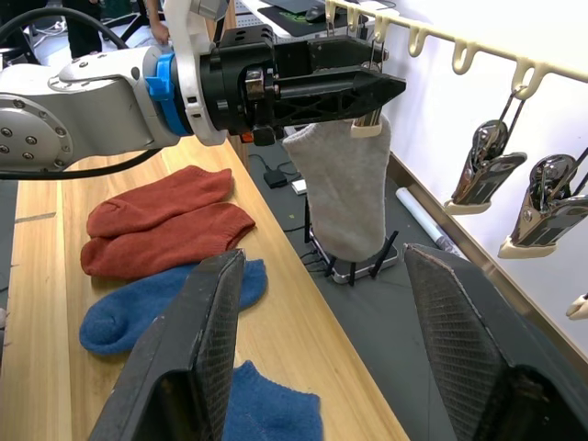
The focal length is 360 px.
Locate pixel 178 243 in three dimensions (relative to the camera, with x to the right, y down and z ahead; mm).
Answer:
(-134, 27, 415)

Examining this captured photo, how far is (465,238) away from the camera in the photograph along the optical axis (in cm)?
117.1

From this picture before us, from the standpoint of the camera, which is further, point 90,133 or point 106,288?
point 106,288

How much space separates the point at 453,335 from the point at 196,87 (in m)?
0.188

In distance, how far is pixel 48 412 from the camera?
29.7cm

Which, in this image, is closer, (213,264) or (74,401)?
(213,264)

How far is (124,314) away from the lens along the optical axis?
345 mm

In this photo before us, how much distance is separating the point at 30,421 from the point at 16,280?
0.545ft

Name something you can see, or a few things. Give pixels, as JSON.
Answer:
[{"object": "light grey sock", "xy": [344, 189]}]

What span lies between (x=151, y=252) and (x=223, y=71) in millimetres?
266

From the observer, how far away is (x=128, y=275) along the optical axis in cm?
38.4

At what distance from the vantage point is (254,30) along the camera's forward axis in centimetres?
22.2

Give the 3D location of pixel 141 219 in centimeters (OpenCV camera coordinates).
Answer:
(-18.6, -0.2, 43.4)

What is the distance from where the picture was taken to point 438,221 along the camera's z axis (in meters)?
1.262

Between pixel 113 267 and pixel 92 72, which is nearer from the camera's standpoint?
pixel 92 72

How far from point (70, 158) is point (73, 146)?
0.034ft

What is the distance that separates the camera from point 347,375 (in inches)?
12.91

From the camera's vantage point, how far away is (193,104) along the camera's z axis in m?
0.209
